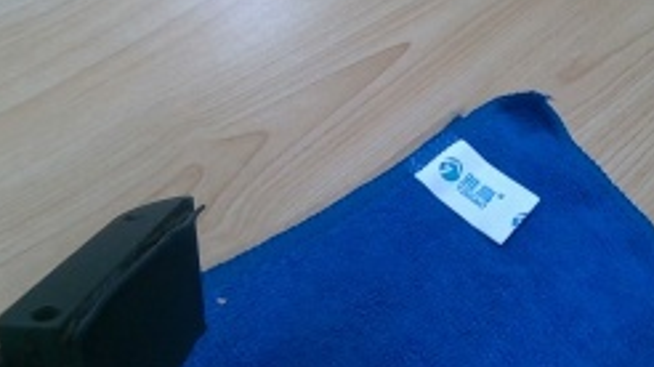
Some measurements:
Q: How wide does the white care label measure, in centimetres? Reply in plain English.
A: Measured across, the white care label comes to 2.0 centimeters.
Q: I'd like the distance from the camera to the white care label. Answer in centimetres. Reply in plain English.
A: The range from the camera to the white care label is 18.7 centimeters.
